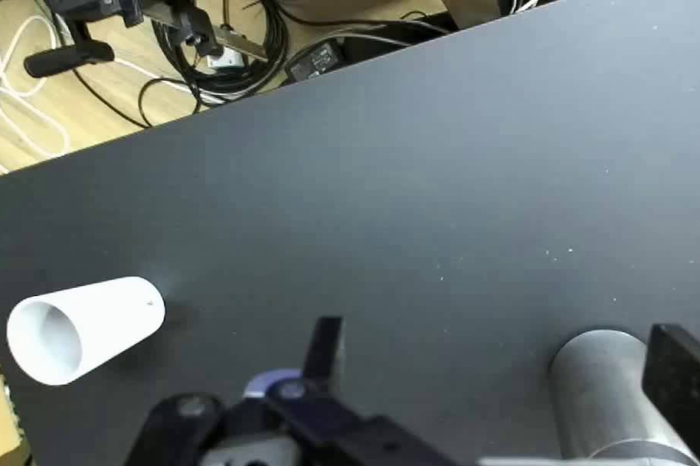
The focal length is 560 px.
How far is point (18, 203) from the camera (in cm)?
63.4
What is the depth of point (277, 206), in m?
0.56
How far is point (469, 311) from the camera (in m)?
0.53
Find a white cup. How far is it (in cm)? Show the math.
Location: (86, 329)
Edge pixels: (78, 287), (95, 368)
Span in pixels = sqrt((95 - 78)**2 + (368 - 287)**2) = 83 px
True span ~ 8.1 cm
Distance = focal length * true span / span in pixels = 560 * 8.1 / 83 = 54.7 cm
